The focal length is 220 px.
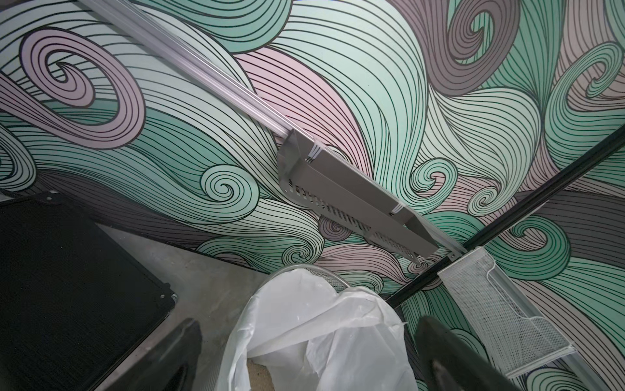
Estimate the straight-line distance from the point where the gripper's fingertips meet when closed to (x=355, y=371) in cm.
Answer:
33.4

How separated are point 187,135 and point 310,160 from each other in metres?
0.25

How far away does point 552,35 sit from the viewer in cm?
43.0

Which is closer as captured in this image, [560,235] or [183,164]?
[183,164]

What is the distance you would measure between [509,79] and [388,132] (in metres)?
0.27

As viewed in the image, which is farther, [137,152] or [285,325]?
[137,152]

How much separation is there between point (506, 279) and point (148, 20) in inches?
37.45

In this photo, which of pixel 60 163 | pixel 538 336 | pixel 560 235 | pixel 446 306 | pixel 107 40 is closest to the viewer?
pixel 107 40

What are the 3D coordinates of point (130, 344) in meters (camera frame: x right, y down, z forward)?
(-0.269, 0.205, 0.330)

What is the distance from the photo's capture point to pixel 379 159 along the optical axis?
52.8cm

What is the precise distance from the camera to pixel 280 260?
67.6cm

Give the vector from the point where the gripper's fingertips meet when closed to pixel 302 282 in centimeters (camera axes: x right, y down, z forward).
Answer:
(-1.0, 7.2, 25.2)

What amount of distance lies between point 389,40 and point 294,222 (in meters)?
0.43

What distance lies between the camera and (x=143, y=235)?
1.753ft

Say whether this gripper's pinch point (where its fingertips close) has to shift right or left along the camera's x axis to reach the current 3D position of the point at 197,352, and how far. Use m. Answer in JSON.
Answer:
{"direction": "left", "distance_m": 0.046}

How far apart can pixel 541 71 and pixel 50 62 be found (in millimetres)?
905

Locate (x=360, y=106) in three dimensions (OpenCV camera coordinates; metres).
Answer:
(0.107, -0.180, 0.450)

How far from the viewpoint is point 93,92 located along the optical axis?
0.37m

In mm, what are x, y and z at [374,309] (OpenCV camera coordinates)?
(104, 163, 348)

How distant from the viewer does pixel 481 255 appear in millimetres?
654

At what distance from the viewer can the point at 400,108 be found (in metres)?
0.47

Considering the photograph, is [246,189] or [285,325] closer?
[285,325]

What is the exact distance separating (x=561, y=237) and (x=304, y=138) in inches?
29.96

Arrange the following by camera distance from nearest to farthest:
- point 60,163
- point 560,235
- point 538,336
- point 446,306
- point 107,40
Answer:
point 107,40 < point 60,163 < point 538,336 < point 560,235 < point 446,306

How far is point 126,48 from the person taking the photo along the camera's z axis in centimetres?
34.3

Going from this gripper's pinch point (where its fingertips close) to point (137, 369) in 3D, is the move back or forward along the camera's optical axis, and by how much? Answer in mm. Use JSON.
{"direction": "back", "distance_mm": 30}

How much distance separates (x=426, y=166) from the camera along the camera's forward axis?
0.56 meters
